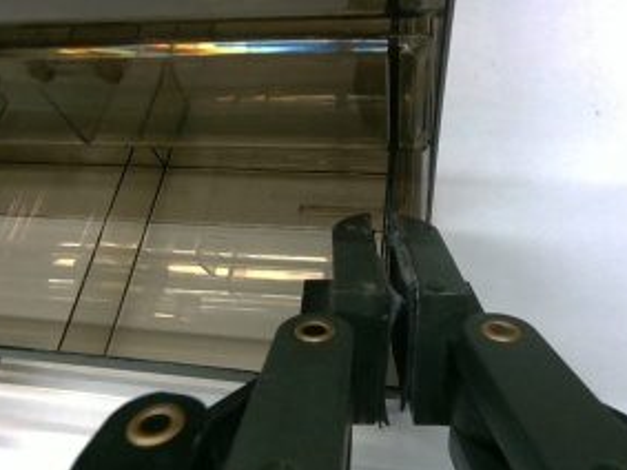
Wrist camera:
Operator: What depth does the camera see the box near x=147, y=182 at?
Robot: 15.1 cm.
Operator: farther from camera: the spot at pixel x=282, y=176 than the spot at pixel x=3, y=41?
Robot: Yes.
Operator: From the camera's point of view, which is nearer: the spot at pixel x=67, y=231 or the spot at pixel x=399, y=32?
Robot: The spot at pixel x=399, y=32.
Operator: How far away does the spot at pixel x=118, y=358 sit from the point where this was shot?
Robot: 11.2 cm.
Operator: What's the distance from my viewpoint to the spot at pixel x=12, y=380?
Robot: 11.9 cm.
